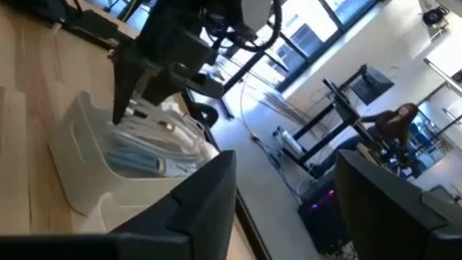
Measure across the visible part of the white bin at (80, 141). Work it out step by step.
True size ≈ 14.4 cm
Edge pixels: (56, 128), (141, 204)
Apparent size = √((141 - 56)² + (204 - 128)²) = 114 px
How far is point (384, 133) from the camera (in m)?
3.620
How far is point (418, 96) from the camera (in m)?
4.840
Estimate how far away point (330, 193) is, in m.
3.112
